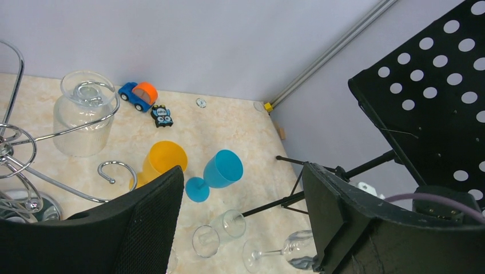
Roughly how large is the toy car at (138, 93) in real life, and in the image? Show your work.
True size ≈ 10.0 cm
Edges: (125, 84), (153, 104)
Size in the image = √((153 − 125)² + (104 − 84)²) = 34 px
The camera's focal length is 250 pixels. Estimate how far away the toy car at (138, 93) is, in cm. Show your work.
Distance = focal length × true size ÷ size in the image = 250 × 10.0 ÷ 34 = 73.5 cm
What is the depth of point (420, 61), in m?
0.49
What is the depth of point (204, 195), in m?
0.70
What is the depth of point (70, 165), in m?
0.54
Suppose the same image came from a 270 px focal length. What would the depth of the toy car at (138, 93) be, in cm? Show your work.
Distance = focal length × true size ÷ size in the image = 270 × 10.0 ÷ 34 = 79.4 cm
